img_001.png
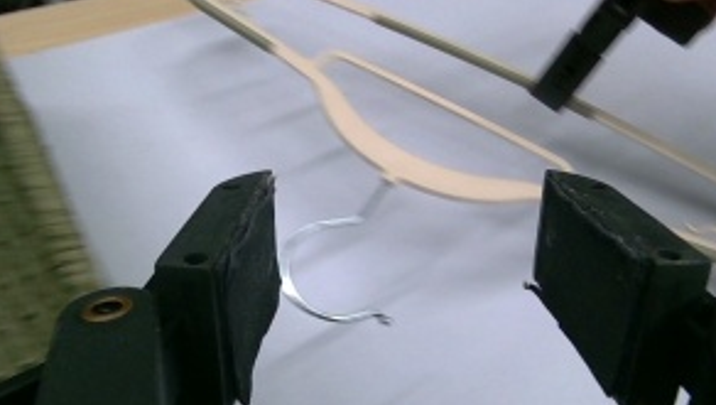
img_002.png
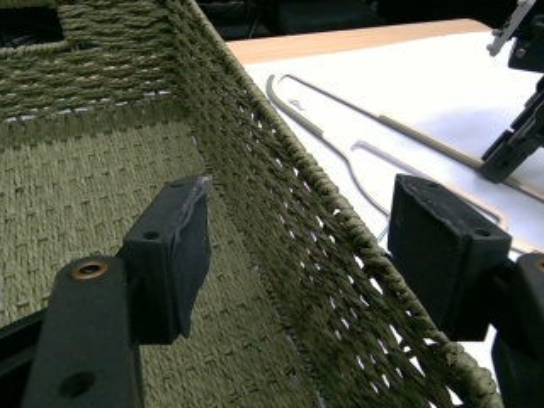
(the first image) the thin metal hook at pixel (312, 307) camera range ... 25.6 centimeters
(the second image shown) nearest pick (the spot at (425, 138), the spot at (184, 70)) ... the spot at (184, 70)
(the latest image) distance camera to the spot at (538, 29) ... 26.1 centimeters
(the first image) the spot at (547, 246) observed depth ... 10.4 centimeters
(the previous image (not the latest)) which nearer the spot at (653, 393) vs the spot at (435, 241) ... the spot at (653, 393)
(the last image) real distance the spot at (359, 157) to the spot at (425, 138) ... 8.4 centimeters
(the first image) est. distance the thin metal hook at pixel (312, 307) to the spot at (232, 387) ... 17.8 centimeters
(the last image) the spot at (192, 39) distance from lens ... 27.4 centimeters
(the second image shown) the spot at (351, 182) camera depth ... 32.8 centimeters
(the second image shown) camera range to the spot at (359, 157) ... 35.5 centimeters
